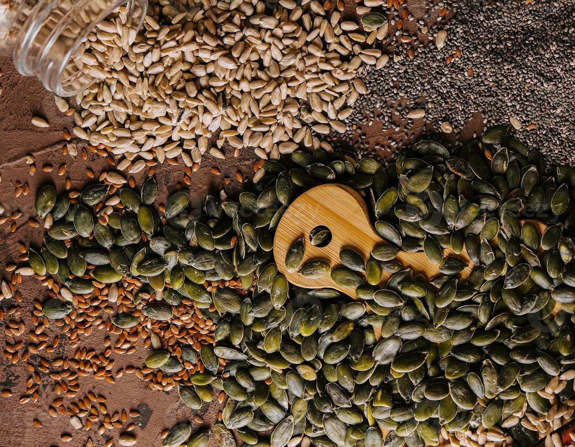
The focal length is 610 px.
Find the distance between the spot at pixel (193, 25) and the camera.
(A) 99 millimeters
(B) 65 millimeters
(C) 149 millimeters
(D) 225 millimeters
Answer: D
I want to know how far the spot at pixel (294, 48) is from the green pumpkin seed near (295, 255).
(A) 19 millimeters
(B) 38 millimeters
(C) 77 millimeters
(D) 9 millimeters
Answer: C
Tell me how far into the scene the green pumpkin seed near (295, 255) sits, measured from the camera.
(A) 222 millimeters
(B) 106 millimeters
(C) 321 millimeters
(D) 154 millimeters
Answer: A
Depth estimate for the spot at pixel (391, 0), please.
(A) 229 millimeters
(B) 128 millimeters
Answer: A
